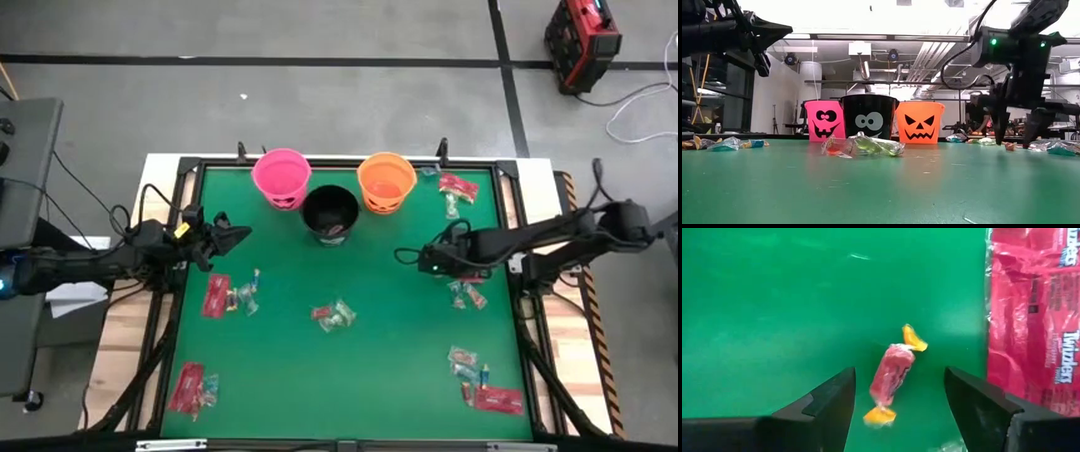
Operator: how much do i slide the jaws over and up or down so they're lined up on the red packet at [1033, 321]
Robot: right 6.6 cm, up 2.8 cm
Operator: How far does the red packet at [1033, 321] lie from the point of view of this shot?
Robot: ~10.3 cm
